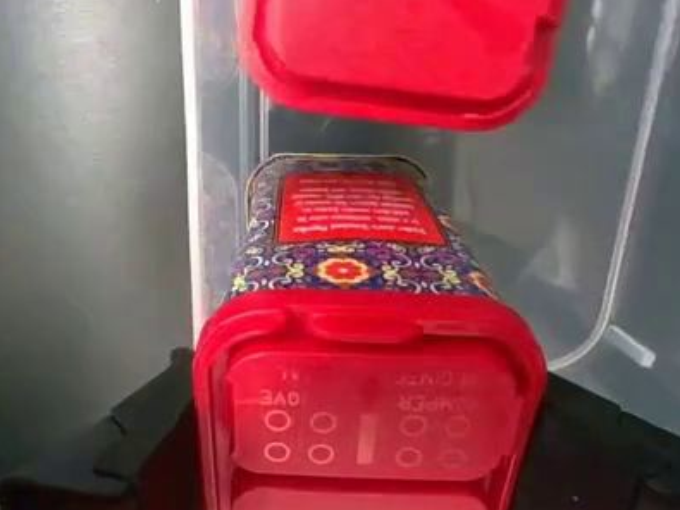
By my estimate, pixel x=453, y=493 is 8 cm from the camera.
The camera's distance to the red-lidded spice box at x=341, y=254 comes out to 8 cm.
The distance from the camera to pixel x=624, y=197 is 19 cm.
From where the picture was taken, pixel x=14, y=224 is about 17 cm away.
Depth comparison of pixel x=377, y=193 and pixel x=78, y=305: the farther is pixel x=78, y=305.
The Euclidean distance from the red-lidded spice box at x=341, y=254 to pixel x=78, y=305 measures 13 cm.
